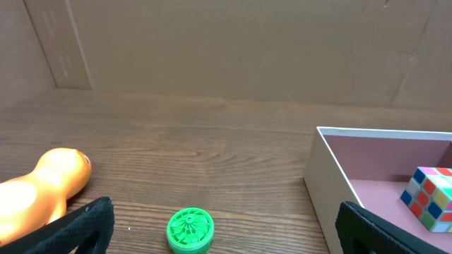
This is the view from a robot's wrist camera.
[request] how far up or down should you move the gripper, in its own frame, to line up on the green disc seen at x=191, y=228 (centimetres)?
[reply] Down: 13.1 cm.
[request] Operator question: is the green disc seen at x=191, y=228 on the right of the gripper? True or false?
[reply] False.
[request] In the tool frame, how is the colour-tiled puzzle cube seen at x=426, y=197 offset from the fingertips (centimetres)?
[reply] Right: 24.7 cm / down: 13.0 cm / forward: 14.5 cm.
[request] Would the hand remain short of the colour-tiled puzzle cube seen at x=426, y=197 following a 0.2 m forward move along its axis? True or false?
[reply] False.
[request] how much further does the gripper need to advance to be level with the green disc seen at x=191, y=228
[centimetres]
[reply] Approximately 9.9 cm.
